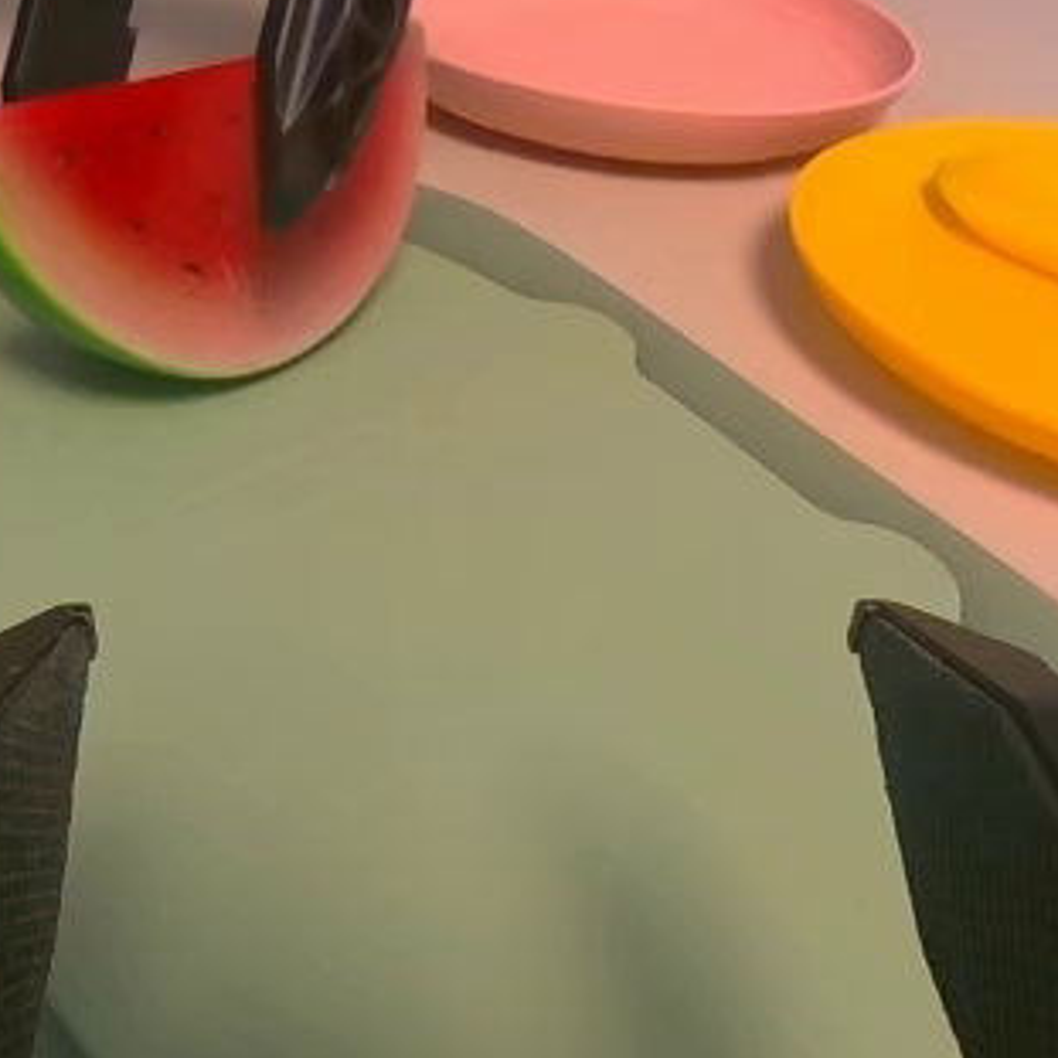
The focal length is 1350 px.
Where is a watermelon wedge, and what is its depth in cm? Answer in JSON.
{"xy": [100, 205], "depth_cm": 24.9}
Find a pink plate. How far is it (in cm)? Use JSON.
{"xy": [637, 45], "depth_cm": 45.4}
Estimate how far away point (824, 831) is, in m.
0.204
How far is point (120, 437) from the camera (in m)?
0.267
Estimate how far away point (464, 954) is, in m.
0.183
